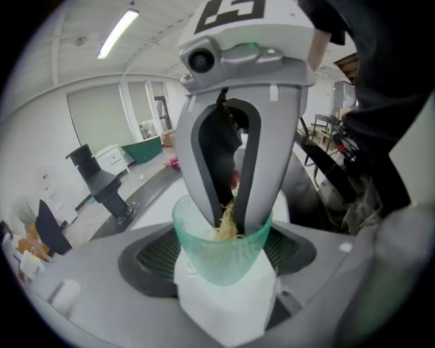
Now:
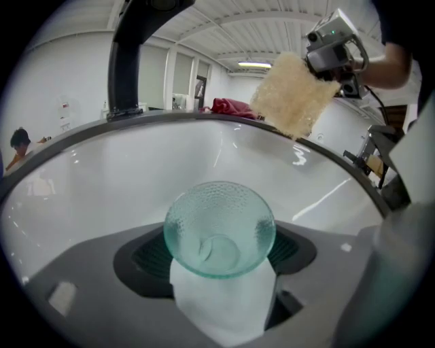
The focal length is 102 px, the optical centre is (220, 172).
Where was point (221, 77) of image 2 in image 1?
[177, 89]
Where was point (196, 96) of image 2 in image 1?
[161, 117]
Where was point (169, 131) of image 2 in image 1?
[153, 213]
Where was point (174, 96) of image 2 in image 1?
[140, 125]
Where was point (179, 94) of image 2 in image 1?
[144, 122]
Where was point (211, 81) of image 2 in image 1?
[169, 96]
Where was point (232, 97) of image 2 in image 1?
hidden
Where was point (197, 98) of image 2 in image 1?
[162, 118]
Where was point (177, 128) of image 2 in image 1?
[155, 208]
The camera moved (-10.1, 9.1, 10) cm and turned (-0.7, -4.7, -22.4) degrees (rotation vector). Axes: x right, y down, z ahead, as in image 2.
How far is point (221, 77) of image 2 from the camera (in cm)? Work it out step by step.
Match in image 1: (177, 89)
Lens distortion: too large to triangulate
Depth ≈ 362.9 cm
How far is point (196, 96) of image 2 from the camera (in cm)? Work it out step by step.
Match in image 1: (161, 117)
Lens distortion: too large to triangulate
Depth ≈ 362.5 cm
